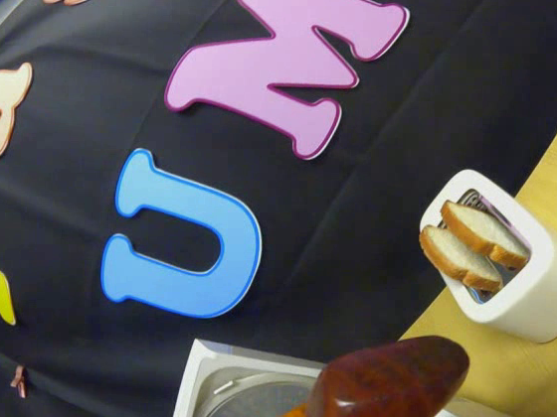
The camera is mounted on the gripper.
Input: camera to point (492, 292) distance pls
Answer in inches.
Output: Close to 10.1 in.
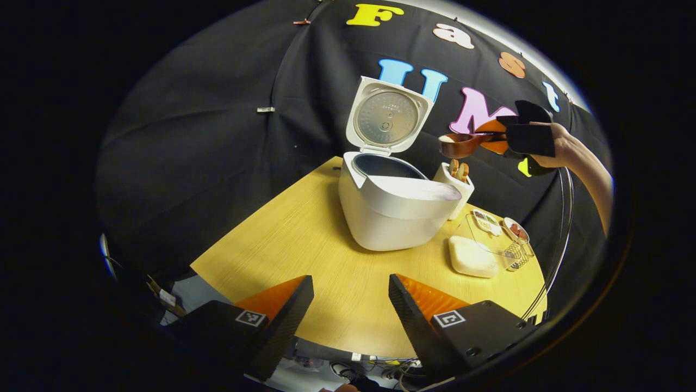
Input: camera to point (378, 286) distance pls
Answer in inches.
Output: Close to 11.8 in.
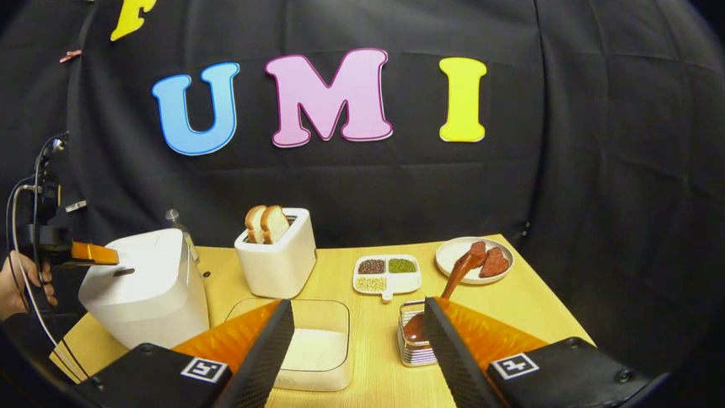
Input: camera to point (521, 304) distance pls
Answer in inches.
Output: Close to 18.1 in.
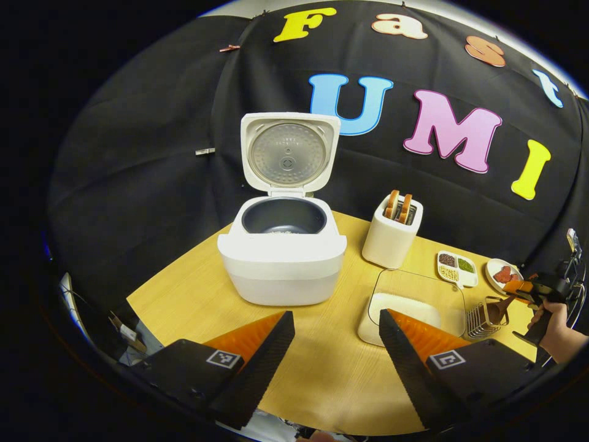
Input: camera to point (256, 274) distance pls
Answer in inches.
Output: Close to 11.7 in.
